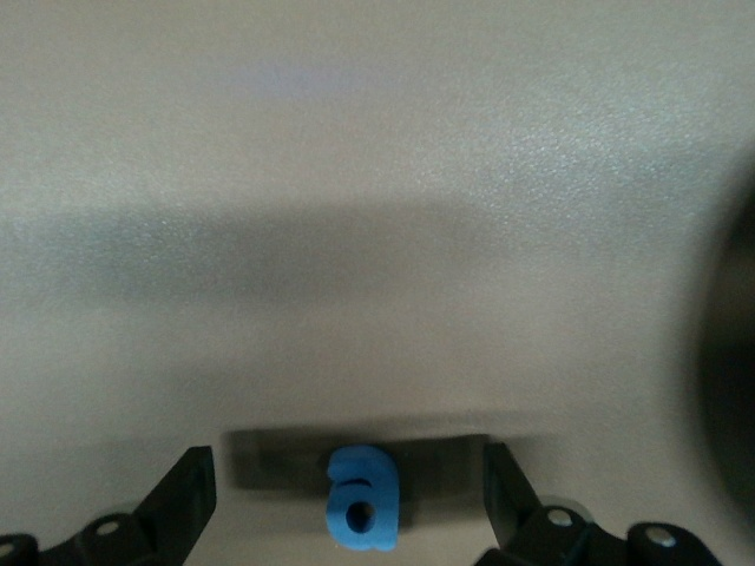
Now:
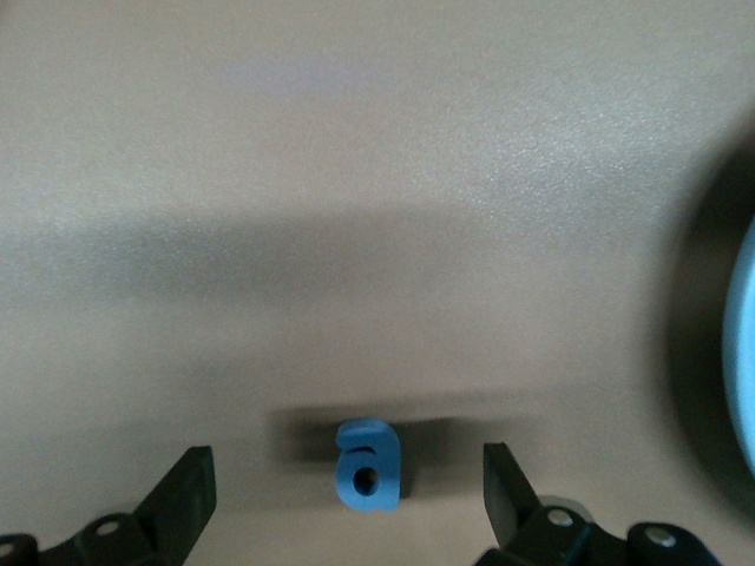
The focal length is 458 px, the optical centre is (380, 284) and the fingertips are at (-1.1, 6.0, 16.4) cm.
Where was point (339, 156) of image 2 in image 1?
[334, 152]
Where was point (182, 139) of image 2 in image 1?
[156, 131]
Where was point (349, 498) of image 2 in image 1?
[342, 535]
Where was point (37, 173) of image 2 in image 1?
out of view
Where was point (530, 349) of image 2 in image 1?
[545, 371]
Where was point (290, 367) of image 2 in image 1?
[278, 387]
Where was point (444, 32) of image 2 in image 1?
[455, 14]
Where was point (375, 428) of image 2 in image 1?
[371, 457]
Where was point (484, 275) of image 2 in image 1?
[495, 288]
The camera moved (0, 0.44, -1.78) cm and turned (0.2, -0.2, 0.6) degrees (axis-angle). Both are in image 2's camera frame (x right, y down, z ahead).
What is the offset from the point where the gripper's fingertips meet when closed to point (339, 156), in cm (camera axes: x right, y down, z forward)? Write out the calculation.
Match in image 1: (334, 152)
Lens distortion: small
Without the rotation = (334, 152) rotated by (-0.2, 0.2, -0.6) degrees = (334, 154)
Disparity in x = 334 - 339 = -5 px, too small to triangulate
Depth ≈ 15.4 cm
Right of the camera = (x - centre x) · depth / focal length = (339 - 380) · 15.4 / 458 = -1.4 cm
Down from the camera = (y - centre y) · depth / focal length = (156 - 284) · 15.4 / 458 = -4.3 cm
Offset = (right, down, depth) - fingertips = (-1.4, -4.3, 15.4) - (-1.1, 6.0, 16.4) = (-0.3, -10.3, -1.0) cm
Between the fingers? no
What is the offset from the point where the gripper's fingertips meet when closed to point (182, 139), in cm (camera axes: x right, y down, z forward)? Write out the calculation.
Match in image 1: (156, 131)
Lens distortion: small
Without the rotation = (156, 131) rotated by (-0.2, 0.2, -0.6) degrees = (157, 135)
Disparity in x = 157 - 182 = -25 px
Pixels from centre = 157 - 380 = -223 px
Depth = (focal length · move right - pixels from centre · move ahead) / disparity = (458 · 0 - (-223) · (-1.78)) / (-25) = (0 - 396.94) / (-25) = -396.94 / (-25) = 15.9 cm
Right of the camera = (x - centre x) · depth / focal length = (182 - 380) · 15.9 / 458 = -6.9 cm
Down from the camera = (y - centre y) · depth / focal length = (139 - 284) · 15.9 / 458 = -5.0 cm
Offset = (right, down, depth) - fingertips = (-6.9, -5.0, 15.9) - (-1.1, 6.0, 16.4) = (-5.8, -11.0, -0.5) cm
Between the fingers? no
